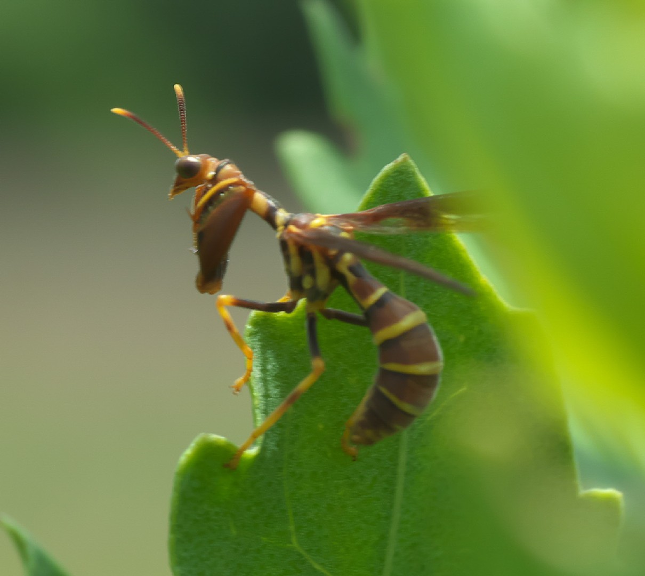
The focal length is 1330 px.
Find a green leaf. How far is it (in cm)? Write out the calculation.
Location: (409, 475)
Edges: (174, 495), (564, 417)
Apparent size = √((564 − 174)² + (495 − 417)²) = 398 px
Real size ≈ 2.2 cm
Distance from the camera = focal length × real size / apparent size = 1330 × 2.2 / 398 = 7.4 cm
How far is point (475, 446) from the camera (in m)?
0.072
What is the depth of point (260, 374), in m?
0.079
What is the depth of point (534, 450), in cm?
7.2
